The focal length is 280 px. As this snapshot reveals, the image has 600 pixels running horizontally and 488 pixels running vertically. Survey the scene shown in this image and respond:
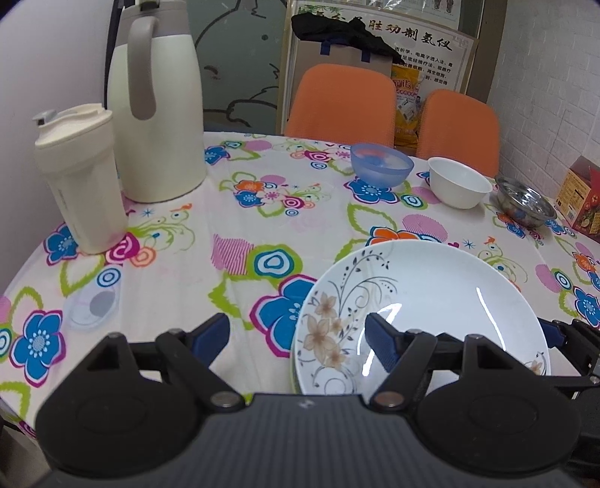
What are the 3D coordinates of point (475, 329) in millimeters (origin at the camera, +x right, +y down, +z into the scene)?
(125, 61, 178)

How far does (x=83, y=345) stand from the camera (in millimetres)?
158

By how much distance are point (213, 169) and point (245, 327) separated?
277mm

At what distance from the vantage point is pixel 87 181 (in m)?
0.186

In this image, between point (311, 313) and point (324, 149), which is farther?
point (324, 149)

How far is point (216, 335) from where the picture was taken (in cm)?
11.8

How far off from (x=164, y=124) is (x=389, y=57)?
3.584ft

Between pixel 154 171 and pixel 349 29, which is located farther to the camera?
pixel 349 29

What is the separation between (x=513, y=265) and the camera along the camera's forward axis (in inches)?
11.68

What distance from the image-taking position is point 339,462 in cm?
4.1

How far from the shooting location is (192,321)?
0.648 feet

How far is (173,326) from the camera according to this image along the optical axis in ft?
0.625

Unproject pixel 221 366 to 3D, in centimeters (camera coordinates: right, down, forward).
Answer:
(-6.1, 8.1, 17.4)

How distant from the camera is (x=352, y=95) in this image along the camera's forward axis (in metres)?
0.821

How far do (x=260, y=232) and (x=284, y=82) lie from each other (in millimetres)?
1214

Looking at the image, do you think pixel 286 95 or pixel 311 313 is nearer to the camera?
pixel 311 313

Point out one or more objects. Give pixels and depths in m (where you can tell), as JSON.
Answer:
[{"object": "blue bowl", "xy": [381, 165]}, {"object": "white bowl", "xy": [459, 188], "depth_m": 0.344}, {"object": "red box", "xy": [579, 199]}, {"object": "cream tumbler", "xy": [80, 176], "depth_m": 0.177}, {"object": "cream thermos jug", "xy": [157, 104]}, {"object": "steel bowl", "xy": [525, 201]}]

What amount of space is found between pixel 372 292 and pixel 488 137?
40.69 inches
